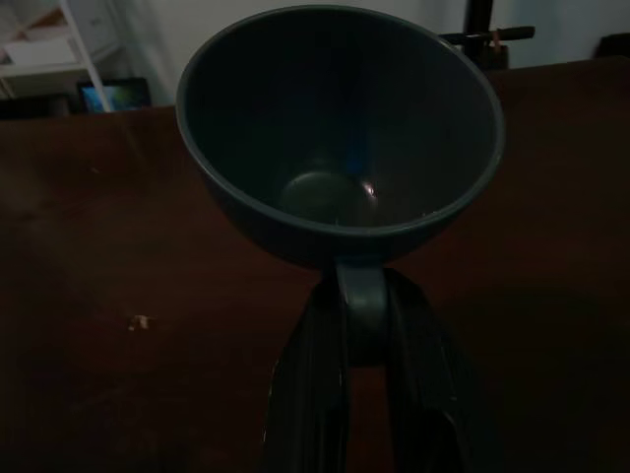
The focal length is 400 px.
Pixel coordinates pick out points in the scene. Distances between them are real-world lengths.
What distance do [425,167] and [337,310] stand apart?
0.077m

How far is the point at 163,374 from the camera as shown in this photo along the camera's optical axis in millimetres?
214

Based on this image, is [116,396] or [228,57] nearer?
[228,57]

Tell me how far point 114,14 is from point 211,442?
136.4 cm

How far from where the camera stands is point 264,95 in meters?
0.136

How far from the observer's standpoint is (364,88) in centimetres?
14.4

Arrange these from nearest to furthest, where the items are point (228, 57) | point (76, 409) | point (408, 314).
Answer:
1. point (408, 314)
2. point (228, 57)
3. point (76, 409)

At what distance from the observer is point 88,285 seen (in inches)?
10.99

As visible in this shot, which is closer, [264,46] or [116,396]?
[264,46]

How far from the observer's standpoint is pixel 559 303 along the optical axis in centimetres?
21.9

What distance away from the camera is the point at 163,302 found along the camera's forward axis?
256 millimetres

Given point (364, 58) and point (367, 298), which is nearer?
point (367, 298)

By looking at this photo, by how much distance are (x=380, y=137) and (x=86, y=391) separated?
7.92 inches

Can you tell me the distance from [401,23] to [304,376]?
0.114 m

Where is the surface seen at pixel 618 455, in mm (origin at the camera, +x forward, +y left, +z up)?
(158, -123, -89)

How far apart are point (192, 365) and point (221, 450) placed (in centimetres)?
5.2

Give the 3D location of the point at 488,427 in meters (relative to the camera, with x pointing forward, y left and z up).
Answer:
(0.065, -0.029, -0.032)

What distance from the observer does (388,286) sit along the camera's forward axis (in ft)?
0.308

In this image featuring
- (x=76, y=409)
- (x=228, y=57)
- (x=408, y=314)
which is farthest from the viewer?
(x=76, y=409)

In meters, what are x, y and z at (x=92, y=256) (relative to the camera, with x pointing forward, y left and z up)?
(0.304, 0.170, -0.018)

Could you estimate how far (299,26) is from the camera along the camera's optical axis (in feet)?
0.417

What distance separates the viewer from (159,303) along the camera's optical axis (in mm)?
256
